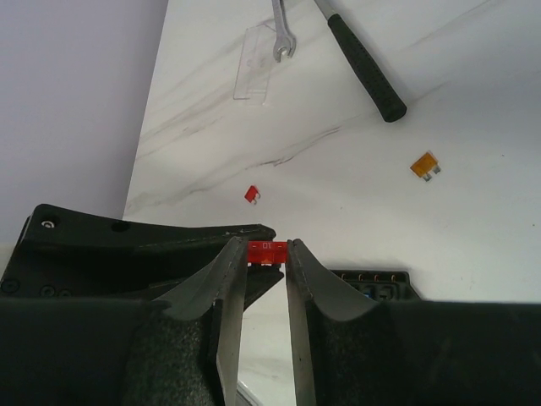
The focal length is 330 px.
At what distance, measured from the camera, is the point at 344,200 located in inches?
12.90

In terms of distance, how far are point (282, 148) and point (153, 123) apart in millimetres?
339

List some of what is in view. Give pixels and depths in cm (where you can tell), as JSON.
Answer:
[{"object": "clear plastic cover", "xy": [254, 73]}, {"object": "loose red fuse", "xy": [252, 194], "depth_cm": 41.5}, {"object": "small red fuse", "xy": [265, 252], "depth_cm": 14.5}, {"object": "orange fuse", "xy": [425, 165], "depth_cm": 27.6}, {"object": "black-handled hammer", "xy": [365, 61], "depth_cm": 30.9}, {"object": "wrench", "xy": [283, 38], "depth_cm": 39.9}]

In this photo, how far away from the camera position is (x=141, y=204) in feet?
2.06

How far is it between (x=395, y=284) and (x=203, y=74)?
421 millimetres

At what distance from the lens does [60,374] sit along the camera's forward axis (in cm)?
2.9

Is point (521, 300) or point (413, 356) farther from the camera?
point (521, 300)

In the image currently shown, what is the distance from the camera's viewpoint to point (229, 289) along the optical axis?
8.8cm

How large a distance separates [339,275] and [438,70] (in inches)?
7.76

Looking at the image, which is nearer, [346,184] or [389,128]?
[389,128]

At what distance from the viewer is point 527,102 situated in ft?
0.77

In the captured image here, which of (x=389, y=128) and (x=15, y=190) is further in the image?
(x=15, y=190)

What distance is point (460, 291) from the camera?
25.2cm

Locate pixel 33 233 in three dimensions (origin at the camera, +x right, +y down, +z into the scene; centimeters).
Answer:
(-11.6, 1.4, 15.9)

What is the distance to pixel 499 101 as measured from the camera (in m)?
0.24

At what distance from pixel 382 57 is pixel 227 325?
312 mm

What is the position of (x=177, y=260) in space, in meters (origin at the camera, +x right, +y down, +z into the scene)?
(-0.052, 0.030, 0.179)

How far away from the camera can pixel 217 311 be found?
0.07 meters
